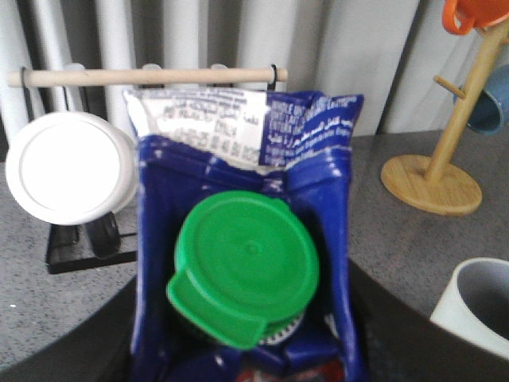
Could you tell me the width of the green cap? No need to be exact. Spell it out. Three centimetres
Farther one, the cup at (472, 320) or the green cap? The cup
